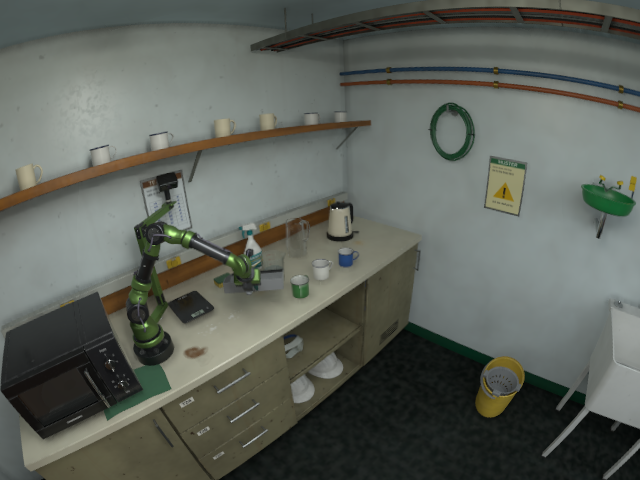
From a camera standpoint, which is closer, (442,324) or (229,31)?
(229,31)

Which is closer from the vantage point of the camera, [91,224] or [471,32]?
[91,224]

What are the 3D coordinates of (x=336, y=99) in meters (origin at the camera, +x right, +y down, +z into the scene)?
(0.118, -1.009, 2.064)

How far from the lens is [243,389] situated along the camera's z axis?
118.2 centimetres

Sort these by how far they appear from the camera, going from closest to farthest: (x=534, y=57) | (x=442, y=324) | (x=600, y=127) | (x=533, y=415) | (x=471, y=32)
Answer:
(x=600, y=127) → (x=534, y=57) → (x=471, y=32) → (x=533, y=415) → (x=442, y=324)

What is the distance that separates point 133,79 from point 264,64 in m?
0.76

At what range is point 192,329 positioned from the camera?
121.8cm

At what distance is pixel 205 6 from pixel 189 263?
4.230 ft

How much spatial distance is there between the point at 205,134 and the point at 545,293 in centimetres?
215.8

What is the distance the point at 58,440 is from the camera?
2.020 feet

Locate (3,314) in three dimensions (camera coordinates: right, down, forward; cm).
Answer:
(-145.7, 34.3, 85.7)

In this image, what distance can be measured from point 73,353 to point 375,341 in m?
1.75

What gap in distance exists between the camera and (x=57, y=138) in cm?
92.7

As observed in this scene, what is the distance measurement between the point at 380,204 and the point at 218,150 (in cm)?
122.7

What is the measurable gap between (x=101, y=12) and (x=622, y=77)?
232.7 cm

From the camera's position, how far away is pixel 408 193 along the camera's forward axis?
80.28 inches

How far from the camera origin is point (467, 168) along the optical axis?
1.68 m

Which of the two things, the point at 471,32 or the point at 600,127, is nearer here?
the point at 600,127

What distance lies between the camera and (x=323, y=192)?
7.318 feet

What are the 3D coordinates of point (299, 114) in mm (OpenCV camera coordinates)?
(-131, -804, 1869)

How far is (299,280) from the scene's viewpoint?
1.47 metres

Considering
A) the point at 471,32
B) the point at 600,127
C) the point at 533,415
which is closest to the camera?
the point at 600,127

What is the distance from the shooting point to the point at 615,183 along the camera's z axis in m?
1.06
